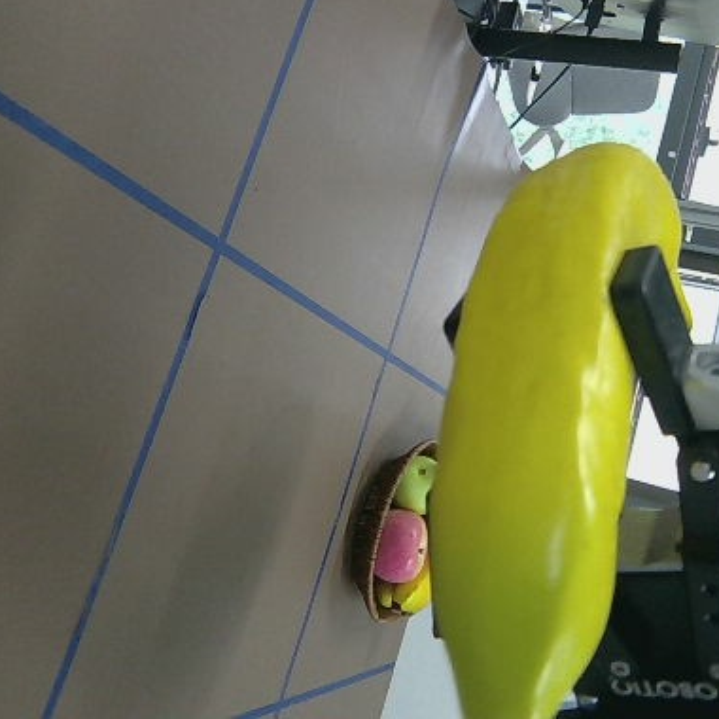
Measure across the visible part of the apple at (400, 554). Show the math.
Real size ≈ 8.5 cm
Endpoints: (393, 583), (411, 511)
Apparent size = √((411 − 393)² + (583 − 511)²) = 74 px
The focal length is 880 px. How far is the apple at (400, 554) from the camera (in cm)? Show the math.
Depth = focal length × real size ÷ apparent size = 880 × 8.5 ÷ 74 = 101.1 cm
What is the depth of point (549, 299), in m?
0.187
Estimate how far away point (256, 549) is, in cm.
83.4
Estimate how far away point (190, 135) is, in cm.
61.6
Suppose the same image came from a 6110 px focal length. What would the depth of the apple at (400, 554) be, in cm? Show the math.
Depth = focal length × real size ÷ apparent size = 6110 × 8.5 ÷ 74 = 701.8 cm
